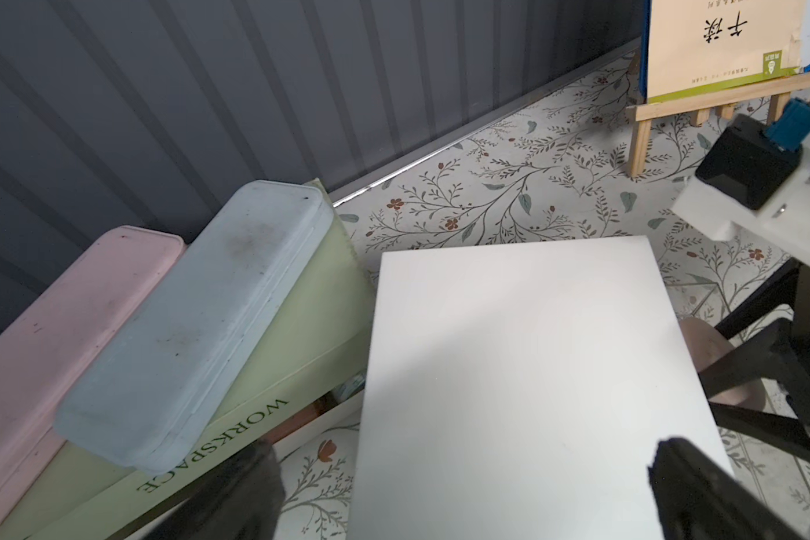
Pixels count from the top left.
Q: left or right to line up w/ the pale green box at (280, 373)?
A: left
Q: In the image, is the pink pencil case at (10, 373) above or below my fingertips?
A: above
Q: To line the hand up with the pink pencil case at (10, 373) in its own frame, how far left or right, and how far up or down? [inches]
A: 11.4in to the left and 3.8in down
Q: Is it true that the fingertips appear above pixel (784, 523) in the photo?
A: yes
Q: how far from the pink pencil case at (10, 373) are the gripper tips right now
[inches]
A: approx. 13.0in
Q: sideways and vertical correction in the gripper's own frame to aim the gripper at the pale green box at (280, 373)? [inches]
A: 4.8in to the left and 4.1in down
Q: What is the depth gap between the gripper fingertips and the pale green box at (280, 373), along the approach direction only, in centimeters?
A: approx. 13.1cm
